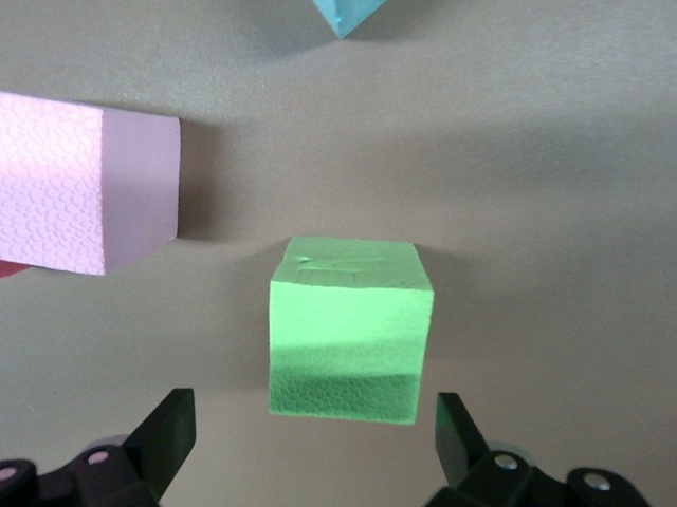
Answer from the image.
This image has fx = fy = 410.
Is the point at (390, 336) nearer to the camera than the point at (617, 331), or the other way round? The point at (390, 336).
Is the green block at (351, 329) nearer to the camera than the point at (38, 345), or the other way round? The green block at (351, 329).
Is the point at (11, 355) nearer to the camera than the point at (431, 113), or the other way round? The point at (431, 113).
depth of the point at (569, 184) 7.6 inches.
